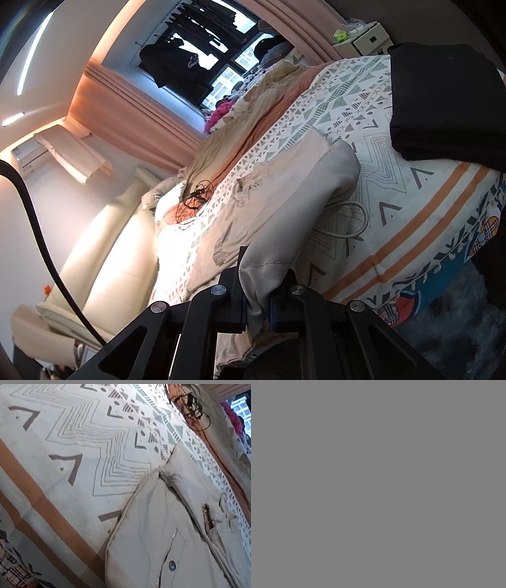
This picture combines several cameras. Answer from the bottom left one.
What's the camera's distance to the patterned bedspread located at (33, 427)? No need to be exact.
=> It's roughly 0.19 m from the lens.
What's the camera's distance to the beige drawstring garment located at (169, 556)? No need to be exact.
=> It's roughly 0.25 m from the lens.
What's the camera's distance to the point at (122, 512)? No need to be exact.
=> It's roughly 0.22 m from the lens.
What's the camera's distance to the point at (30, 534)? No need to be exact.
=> It's roughly 0.16 m from the lens.
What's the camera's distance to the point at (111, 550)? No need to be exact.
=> It's roughly 0.17 m from the lens.
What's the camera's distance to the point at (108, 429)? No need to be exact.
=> It's roughly 0.30 m from the lens.
